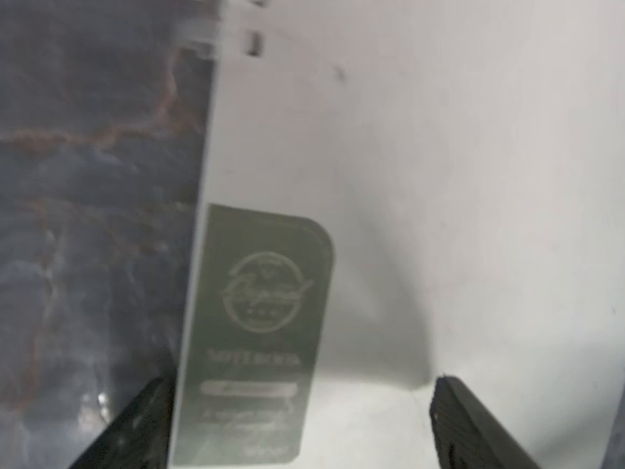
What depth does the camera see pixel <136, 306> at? I'd estimate 0.091 metres.
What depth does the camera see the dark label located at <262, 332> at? I'd estimate 0.100 metres.
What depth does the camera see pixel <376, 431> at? I'd estimate 0.119 metres.
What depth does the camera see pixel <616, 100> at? I'd estimate 0.110 metres.
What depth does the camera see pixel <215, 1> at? I'd estimate 0.078 metres.
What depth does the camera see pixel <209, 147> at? I'd estimate 0.086 metres.
